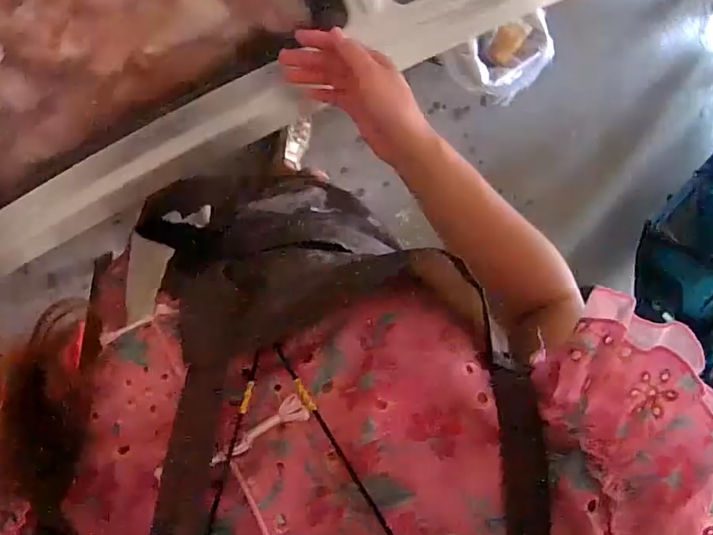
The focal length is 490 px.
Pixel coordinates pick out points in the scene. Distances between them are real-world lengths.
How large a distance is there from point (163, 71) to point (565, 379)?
487mm

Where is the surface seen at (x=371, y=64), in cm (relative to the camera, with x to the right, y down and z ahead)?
(1.7, -15.7, 35.8)

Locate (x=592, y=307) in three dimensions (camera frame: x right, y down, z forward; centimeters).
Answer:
(12.7, 2.3, 23.6)

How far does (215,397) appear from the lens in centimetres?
22.1

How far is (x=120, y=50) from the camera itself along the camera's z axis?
445 mm

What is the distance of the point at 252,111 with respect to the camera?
48.3cm

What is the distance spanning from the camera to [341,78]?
40.3 cm

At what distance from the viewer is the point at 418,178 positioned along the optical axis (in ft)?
1.25

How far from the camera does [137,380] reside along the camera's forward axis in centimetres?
22.9

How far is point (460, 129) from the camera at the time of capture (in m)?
1.52

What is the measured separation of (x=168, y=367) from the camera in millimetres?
239

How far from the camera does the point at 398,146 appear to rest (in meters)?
0.38

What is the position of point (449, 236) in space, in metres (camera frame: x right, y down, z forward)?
(0.076, -0.023, 0.388)
